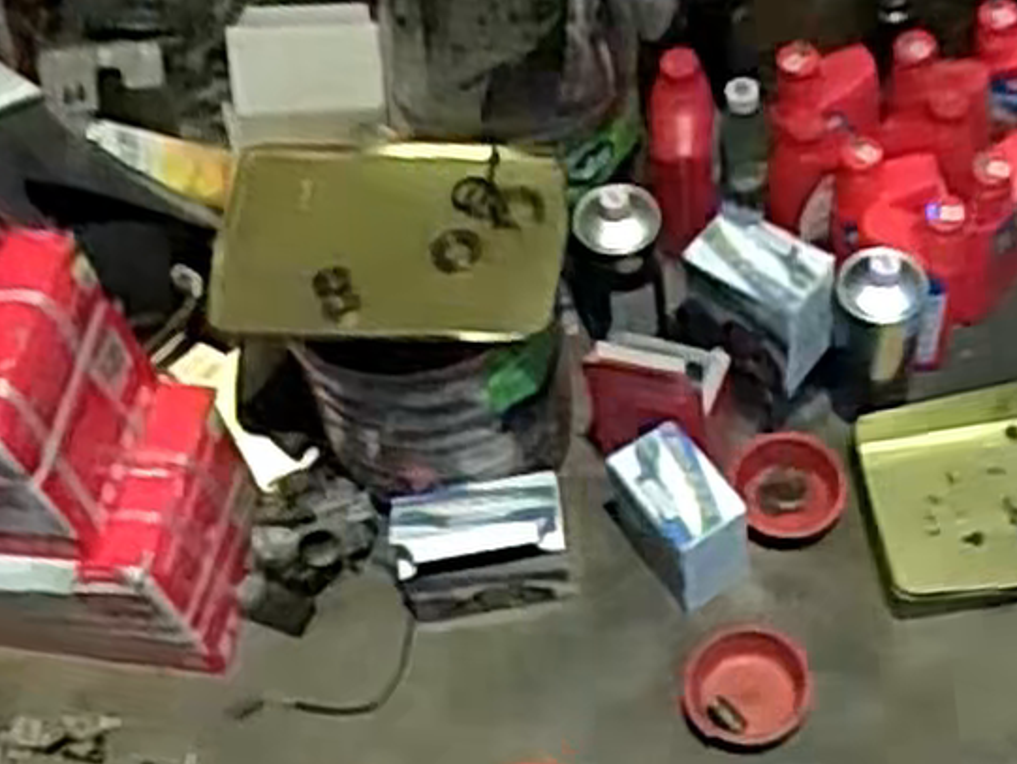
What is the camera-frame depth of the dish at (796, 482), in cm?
152.7
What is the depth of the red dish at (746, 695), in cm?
138.3
